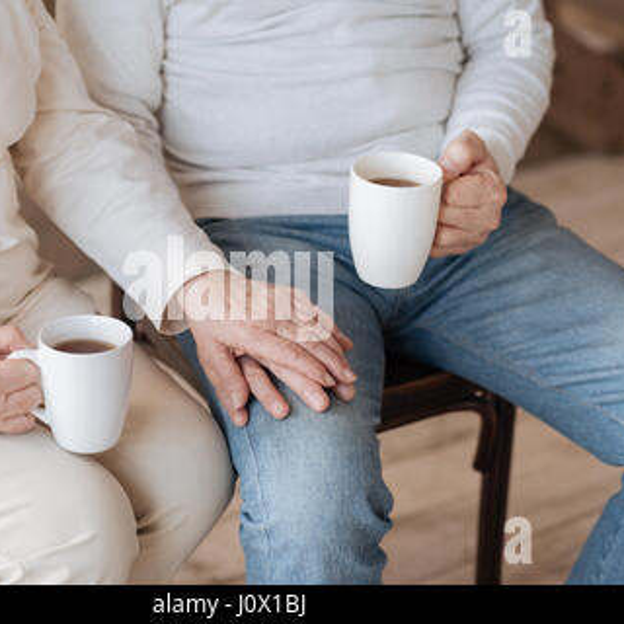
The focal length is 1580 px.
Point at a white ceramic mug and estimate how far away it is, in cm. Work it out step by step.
Pixel: (84, 383)
Edge pixels: (80, 316), (86, 453)
Size in pixels = √((86 − 80)² + (453 − 316)²) = 137 px
Actual size ≈ 10.8 cm
Depth = focal length × actual size / size in pixels = 1580 × 10.8 / 137 = 124.6 cm
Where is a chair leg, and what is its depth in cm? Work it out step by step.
Pixel: (494, 486)
Edge pixels: (488, 584), (498, 396)
Size in pixels = √((498 − 488)² + (584 − 396)²) = 188 px
Actual size ≈ 19.1 cm
Depth = focal length × actual size / size in pixels = 1580 × 19.1 / 188 = 160.5 cm
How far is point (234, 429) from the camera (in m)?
1.372
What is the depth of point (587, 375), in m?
1.441
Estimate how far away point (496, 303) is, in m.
1.493
